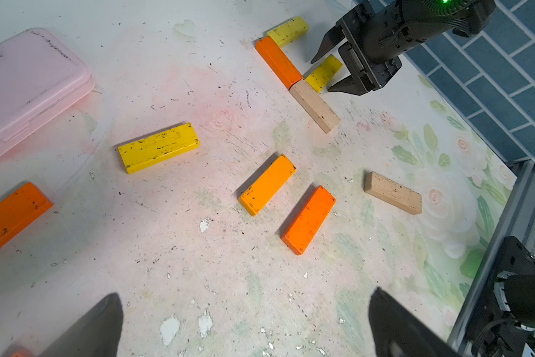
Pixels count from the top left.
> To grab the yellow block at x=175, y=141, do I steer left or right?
left
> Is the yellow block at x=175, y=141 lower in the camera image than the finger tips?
no
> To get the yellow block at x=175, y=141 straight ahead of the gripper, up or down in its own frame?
down
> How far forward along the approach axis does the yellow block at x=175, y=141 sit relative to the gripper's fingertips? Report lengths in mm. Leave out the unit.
213
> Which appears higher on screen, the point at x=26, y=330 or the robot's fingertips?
the robot's fingertips
